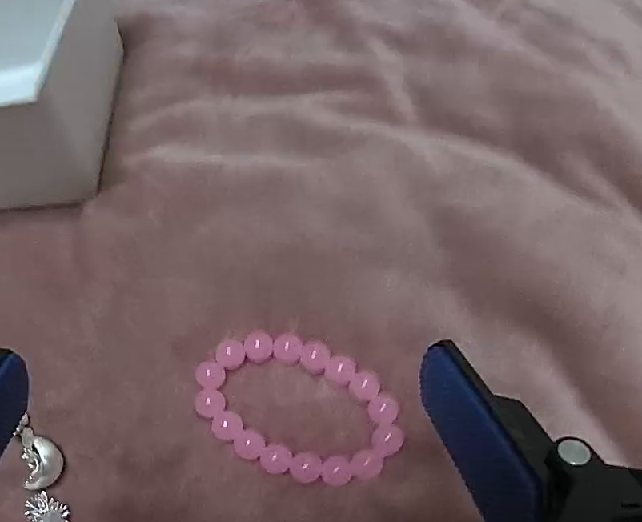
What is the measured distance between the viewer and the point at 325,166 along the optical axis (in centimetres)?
24.4

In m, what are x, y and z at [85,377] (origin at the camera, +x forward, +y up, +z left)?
(0.199, -0.055, 0.103)

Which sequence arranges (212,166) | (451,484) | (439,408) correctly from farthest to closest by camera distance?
1. (212,166)
2. (451,484)
3. (439,408)

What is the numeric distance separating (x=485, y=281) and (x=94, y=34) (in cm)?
26.4

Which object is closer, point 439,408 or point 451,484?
point 439,408

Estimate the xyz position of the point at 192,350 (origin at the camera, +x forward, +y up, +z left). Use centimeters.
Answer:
(20.2, -3.9, 5.3)

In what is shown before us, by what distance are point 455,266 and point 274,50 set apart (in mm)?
187

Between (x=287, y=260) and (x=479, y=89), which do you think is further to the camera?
(x=479, y=89)

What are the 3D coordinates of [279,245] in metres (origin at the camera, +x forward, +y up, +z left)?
(0.223, 0.007, 0.019)

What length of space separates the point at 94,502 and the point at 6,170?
7.01 inches

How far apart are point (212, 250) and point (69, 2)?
0.529 ft

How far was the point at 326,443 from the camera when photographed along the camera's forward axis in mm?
181

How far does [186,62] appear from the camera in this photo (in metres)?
0.307

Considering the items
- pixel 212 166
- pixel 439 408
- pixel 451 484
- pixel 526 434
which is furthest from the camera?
pixel 212 166

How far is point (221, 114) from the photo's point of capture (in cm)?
27.8

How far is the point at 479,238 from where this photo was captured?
214 mm

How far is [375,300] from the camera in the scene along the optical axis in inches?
8.16

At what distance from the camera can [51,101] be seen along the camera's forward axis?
0.651 feet

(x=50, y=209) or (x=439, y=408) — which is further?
(x=50, y=209)

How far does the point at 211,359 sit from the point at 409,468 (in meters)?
0.092

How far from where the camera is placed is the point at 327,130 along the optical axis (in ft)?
0.846

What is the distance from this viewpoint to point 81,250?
0.749 feet

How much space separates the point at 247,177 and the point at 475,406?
182 mm
